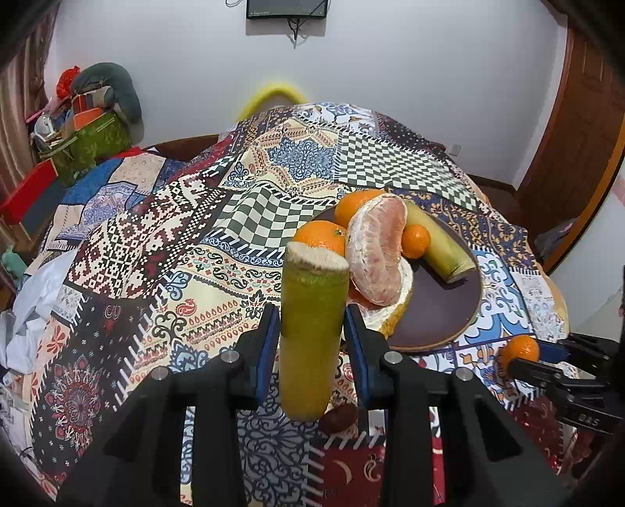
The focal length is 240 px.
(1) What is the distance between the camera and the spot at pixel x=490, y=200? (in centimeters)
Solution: 151.4
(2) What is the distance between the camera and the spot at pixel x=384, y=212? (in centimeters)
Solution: 18.3
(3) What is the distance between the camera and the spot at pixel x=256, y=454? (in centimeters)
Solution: 10.8
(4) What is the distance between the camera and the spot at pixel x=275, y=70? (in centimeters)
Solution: 101.2
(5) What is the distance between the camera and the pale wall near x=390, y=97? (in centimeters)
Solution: 116.6
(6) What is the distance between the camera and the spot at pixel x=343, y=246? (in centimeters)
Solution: 18.5
